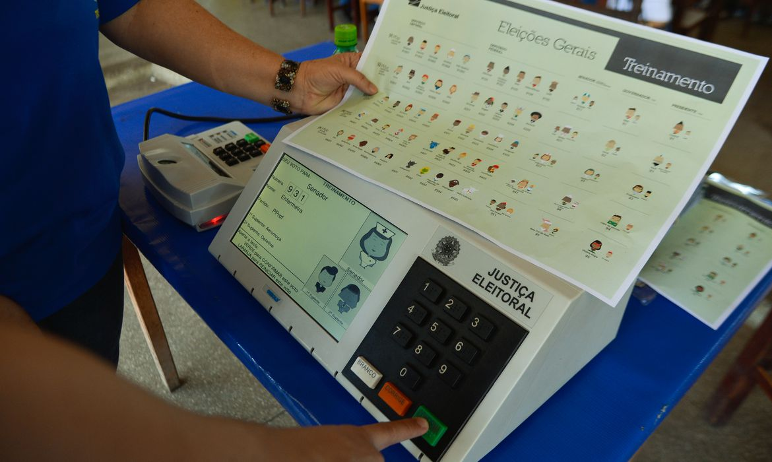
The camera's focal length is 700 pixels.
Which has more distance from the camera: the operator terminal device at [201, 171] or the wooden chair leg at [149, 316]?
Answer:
The wooden chair leg
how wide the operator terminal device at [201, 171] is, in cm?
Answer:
13.6 centimetres
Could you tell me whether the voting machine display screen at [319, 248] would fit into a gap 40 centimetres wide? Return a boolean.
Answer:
True
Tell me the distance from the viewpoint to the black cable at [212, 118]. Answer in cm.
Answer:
124.5 centimetres
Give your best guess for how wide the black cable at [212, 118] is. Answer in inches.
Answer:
0.3 inches
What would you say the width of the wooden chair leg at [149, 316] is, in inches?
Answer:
1.5 inches
